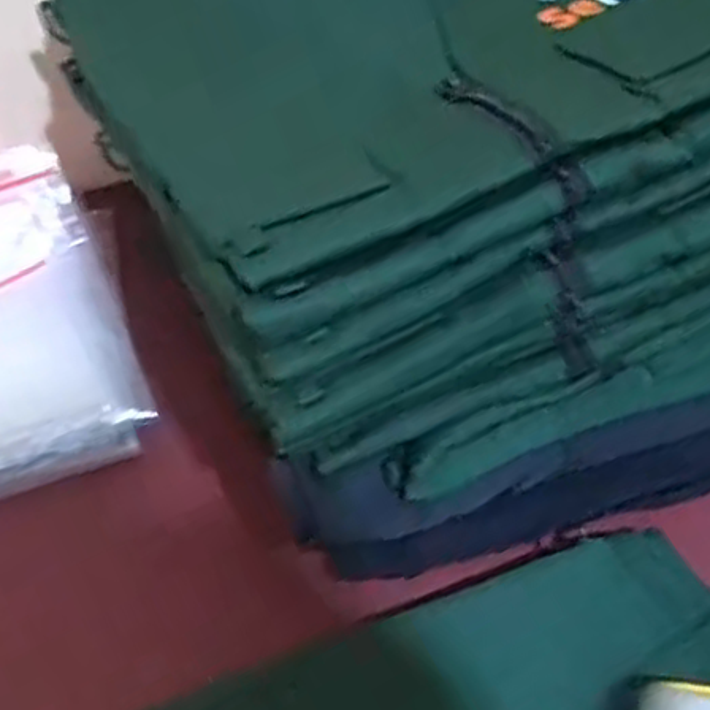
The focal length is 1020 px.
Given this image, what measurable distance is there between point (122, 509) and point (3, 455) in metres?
0.07

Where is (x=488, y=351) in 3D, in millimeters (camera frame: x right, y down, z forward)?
(58, -2, 436)

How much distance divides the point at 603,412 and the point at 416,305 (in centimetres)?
14.5

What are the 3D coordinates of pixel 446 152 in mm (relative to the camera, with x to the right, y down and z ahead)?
(38, -84, 421)

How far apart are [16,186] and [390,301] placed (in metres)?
0.36

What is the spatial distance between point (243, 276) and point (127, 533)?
24.5 cm

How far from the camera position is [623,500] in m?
0.56

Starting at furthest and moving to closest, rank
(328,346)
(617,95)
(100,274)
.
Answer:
(100,274)
(617,95)
(328,346)

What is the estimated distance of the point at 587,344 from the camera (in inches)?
18.59

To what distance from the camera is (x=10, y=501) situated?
22.45 inches

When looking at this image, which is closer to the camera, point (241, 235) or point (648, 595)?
point (241, 235)

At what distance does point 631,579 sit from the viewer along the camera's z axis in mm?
521

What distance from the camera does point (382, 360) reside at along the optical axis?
16.33 inches

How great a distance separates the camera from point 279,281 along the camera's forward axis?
0.39 meters

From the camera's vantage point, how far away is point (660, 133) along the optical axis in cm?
43.7

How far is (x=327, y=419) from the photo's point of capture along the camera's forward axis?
0.42m

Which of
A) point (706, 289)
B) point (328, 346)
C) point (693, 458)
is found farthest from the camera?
point (693, 458)

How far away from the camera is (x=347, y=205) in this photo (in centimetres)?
40.7

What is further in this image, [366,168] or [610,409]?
[610,409]

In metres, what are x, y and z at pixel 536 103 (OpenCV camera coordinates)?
(0.080, -0.111, 0.449)

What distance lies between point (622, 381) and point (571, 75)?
148 mm

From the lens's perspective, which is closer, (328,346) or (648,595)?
(328,346)

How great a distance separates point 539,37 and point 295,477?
245 millimetres
